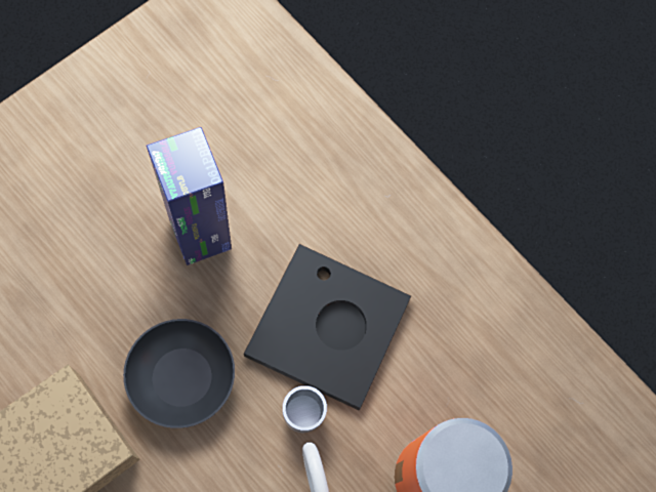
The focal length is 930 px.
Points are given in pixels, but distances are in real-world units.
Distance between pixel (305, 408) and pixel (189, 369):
98 millimetres
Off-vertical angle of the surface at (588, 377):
90 deg
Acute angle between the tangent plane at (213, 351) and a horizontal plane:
41 deg
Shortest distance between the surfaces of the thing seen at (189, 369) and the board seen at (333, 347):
12 millimetres
